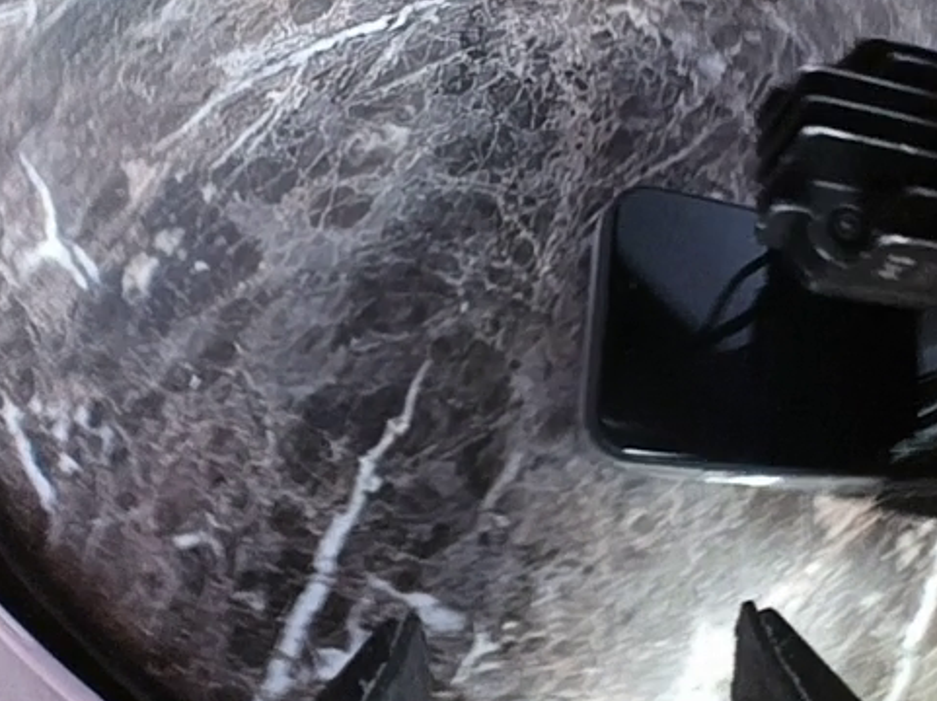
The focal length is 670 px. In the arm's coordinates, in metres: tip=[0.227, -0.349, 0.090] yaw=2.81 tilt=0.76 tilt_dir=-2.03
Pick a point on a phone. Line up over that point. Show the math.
Phone: at (727, 372)
Going straight down, the gripper lands at: (544, 592)
Offset right in the image ≈ 0.043 m
Offset up in the image ≈ 0.055 m
Image right, in the arm's axes = (cos(yaw), sin(yaw)) = (cos(2.81), sin(2.81)) = (-0.946, 0.326)
Image up, in the arm's axes = (-sin(yaw), cos(yaw)) = (-0.326, -0.946)
Move = offset right × image right + offset up × image up = 0.043 × (-0.946, 0.326) + 0.055 × (-0.326, -0.946) = (-0.059, -0.038) m
New position = tip + move = (0.227, -0.349) + (-0.059, -0.038) = (0.168, -0.387) m
Distance to move = √((-0.059)² + (-0.038)²) = 0.070 m
Lined up to begin with (within 0.02 m)? 0.070 ≥ 0.02, so no
